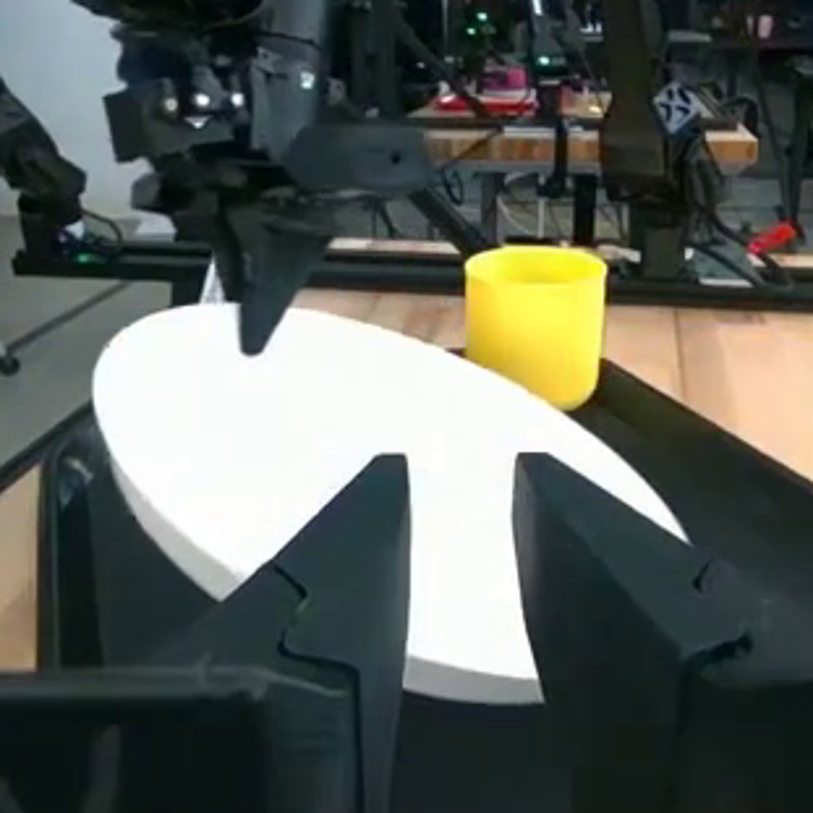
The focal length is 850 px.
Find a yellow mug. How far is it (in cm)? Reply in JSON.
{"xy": [550, 281], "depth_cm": 55.3}
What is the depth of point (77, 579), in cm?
37.9
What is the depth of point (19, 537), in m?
0.422
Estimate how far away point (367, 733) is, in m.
0.062
